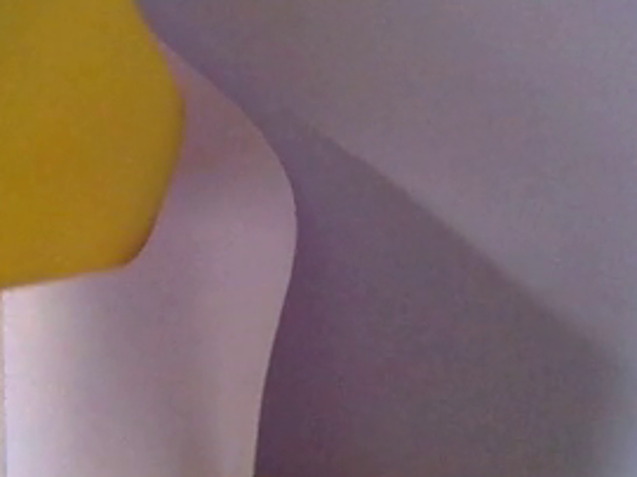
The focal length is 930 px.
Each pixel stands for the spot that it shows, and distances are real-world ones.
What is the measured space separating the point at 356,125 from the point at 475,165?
0.043 ft

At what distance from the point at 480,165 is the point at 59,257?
4.3 centimetres

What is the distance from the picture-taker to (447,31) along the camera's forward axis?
94 mm

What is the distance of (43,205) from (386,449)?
45mm

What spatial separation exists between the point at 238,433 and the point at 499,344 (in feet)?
0.095

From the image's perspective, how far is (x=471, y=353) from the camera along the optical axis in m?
0.091

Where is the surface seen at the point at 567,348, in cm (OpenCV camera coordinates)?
(2.3, 1.0, 8.8)

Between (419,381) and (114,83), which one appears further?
(419,381)

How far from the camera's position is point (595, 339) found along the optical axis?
0.087m

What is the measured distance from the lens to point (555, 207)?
8.9 centimetres

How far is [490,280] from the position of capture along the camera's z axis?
3.58 inches

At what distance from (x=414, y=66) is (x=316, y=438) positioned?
3.9cm

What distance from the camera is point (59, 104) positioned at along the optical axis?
63mm

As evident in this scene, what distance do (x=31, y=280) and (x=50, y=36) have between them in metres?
0.018

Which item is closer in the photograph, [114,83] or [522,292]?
[114,83]

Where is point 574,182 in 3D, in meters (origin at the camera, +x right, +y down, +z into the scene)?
(0.024, -0.005, 0.089)

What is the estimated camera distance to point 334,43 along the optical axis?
0.098 m

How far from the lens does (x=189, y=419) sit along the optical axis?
0.331 feet

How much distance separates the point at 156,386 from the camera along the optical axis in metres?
0.103

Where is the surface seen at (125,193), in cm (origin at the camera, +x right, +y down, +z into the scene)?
(-1.6, -0.4, 7.5)
